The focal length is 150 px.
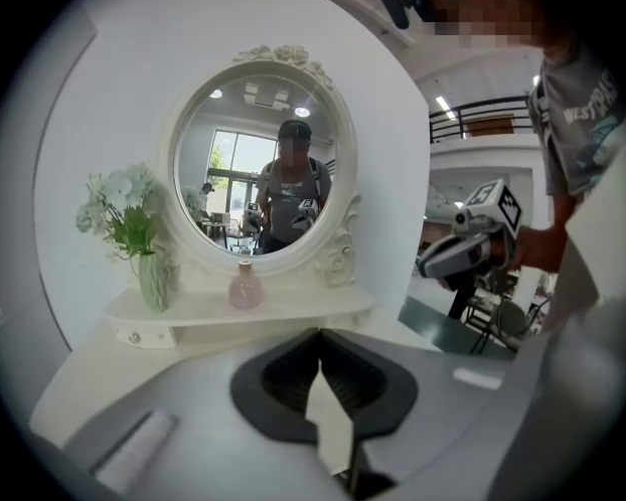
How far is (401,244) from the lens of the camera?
28.09 inches

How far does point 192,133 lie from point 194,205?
0.20 metres

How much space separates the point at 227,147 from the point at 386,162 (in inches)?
22.96

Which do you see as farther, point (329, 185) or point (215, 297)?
point (329, 185)

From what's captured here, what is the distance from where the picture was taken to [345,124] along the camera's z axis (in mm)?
401

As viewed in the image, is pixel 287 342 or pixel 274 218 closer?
pixel 287 342

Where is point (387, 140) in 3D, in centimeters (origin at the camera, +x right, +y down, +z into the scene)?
(31.6, -46.9, 52.2)

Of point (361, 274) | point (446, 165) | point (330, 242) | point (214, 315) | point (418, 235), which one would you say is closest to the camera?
point (214, 315)

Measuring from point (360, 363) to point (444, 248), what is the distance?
8.26 inches

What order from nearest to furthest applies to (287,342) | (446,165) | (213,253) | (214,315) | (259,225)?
(287,342)
(214,315)
(213,253)
(259,225)
(446,165)

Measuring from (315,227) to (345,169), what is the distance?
0.710 ft

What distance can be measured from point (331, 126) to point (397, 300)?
947 mm

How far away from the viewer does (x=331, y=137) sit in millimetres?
426

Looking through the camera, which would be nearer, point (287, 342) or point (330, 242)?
point (287, 342)

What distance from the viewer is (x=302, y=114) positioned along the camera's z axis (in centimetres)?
38.4

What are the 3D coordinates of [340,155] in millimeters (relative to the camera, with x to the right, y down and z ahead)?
(89, -310, 443)

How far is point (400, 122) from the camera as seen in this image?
0.54 metres

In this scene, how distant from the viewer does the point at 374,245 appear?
60.4cm

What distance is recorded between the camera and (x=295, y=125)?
0.39m

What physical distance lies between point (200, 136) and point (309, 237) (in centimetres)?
42.9

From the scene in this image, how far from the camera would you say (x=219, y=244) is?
0.38 meters

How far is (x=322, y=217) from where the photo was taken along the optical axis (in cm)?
46.2

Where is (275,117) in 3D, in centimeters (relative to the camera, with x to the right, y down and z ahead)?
(-11.5, -40.5, 36.7)
